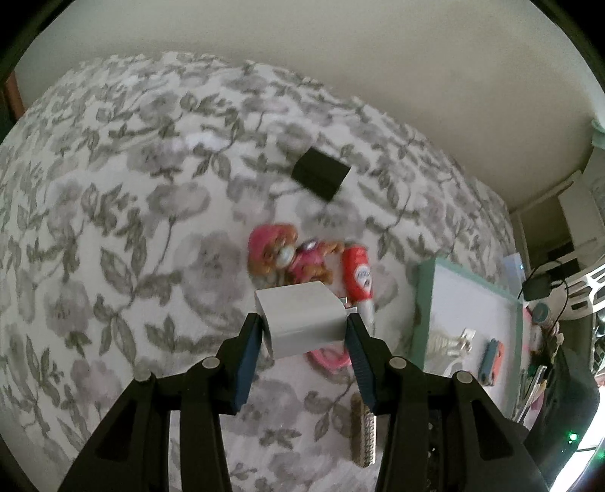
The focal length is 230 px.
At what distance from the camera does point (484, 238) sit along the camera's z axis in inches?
13.16

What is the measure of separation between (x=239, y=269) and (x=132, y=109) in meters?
0.300

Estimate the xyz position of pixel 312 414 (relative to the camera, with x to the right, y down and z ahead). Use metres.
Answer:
(0.010, 0.141, 0.177)

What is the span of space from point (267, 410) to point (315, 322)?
12.1 cm

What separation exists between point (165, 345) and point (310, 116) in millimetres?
333

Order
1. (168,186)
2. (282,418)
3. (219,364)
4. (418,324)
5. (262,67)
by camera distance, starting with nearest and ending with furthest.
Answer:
(219,364) → (282,418) → (168,186) → (418,324) → (262,67)

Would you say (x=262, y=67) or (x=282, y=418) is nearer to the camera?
(x=282, y=418)

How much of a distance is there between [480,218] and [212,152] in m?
0.467

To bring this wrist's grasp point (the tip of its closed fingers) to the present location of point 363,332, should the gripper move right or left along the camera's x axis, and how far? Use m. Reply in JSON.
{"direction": "right", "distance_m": 0.028}

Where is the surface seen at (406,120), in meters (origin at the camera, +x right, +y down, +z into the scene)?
(0.221, -0.292, 0.388)

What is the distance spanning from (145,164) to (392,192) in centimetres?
30.3

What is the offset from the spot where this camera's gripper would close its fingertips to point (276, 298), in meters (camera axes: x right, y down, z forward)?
(-0.013, -0.014, -0.007)

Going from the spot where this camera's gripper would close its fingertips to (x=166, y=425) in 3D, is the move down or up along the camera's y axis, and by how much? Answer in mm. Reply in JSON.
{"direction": "down", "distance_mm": 23}

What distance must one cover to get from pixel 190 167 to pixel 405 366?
0.254 m

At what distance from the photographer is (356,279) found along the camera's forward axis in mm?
211

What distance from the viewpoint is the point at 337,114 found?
0.310m

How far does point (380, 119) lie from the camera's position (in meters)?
0.342

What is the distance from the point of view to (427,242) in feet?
0.909

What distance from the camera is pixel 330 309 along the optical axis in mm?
114

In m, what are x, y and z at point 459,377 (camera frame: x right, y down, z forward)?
(0.058, 0.043, 0.062)

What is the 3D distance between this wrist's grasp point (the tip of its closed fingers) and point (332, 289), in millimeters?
95

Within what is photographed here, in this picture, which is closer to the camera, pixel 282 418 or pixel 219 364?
pixel 219 364

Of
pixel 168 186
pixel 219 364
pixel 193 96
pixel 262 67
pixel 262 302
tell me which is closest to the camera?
pixel 219 364

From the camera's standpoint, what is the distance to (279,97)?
0.952ft

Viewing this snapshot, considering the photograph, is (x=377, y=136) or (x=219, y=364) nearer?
(x=219, y=364)

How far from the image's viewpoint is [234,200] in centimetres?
21.9

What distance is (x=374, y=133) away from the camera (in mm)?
320
